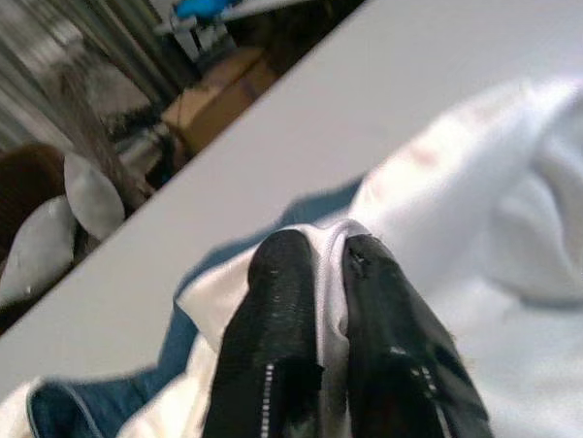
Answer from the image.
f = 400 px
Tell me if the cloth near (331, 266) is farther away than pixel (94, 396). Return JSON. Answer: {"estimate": false}
